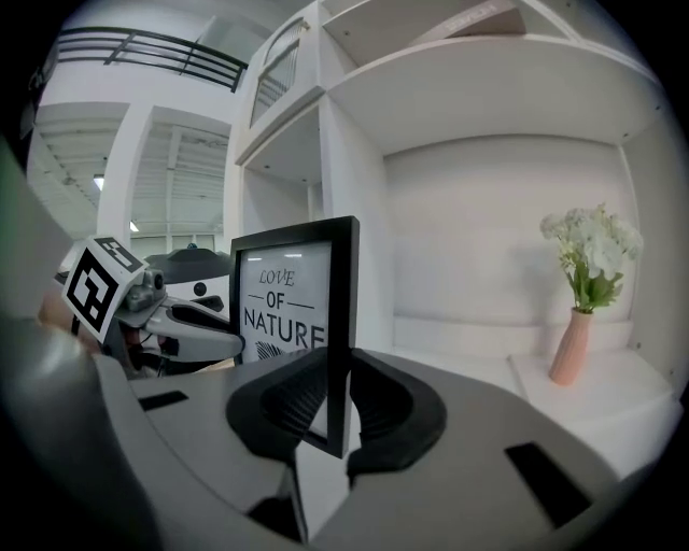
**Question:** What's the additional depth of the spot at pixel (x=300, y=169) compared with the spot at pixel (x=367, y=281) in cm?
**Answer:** Measured from the camera, the spot at pixel (x=300, y=169) sits behind the spot at pixel (x=367, y=281) by 12.2 cm.

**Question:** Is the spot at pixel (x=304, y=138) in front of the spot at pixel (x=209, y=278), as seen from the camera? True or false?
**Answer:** True.

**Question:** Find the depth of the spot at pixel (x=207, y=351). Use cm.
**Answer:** Looking through the camera, the spot at pixel (x=207, y=351) is about 12.6 cm away.

